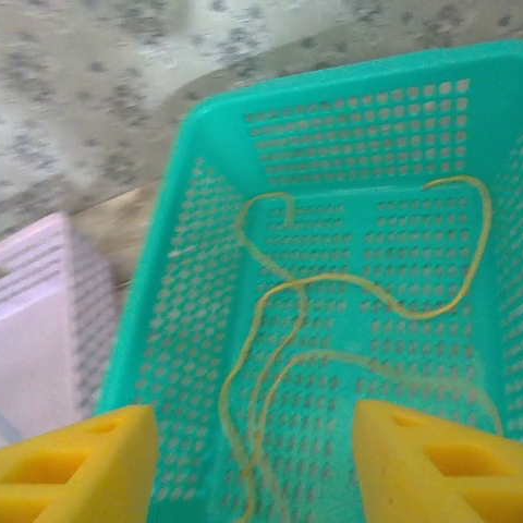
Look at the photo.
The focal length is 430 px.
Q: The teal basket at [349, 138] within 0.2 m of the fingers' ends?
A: no
